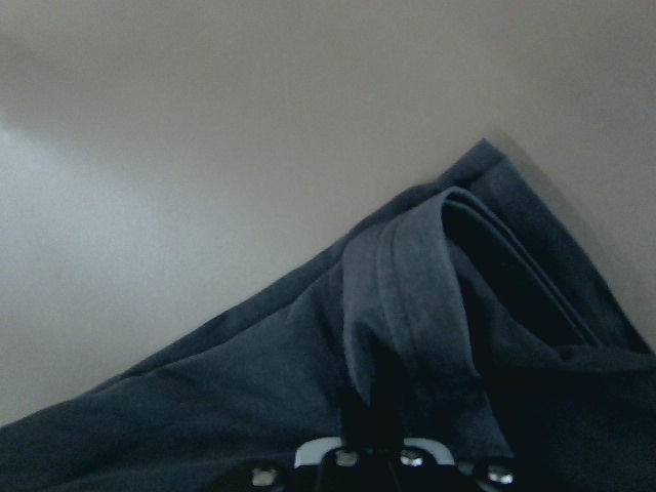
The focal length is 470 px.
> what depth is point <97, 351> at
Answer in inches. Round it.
9 in
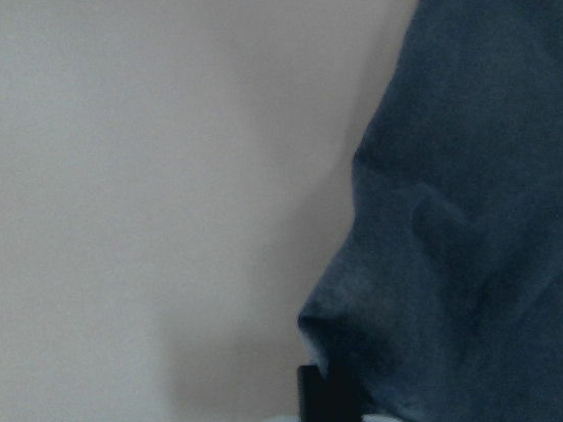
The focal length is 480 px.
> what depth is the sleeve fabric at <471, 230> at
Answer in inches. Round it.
7 in
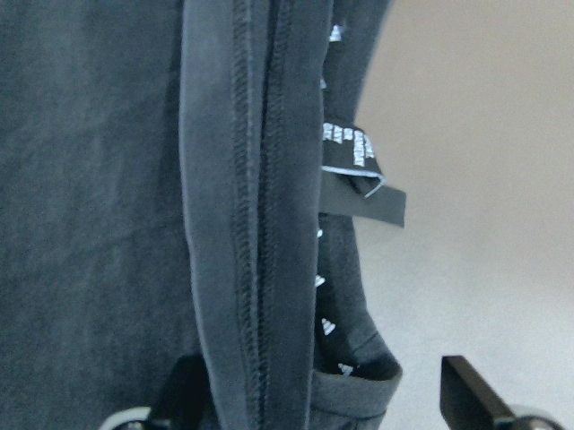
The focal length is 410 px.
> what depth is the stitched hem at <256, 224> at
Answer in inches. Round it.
6 in
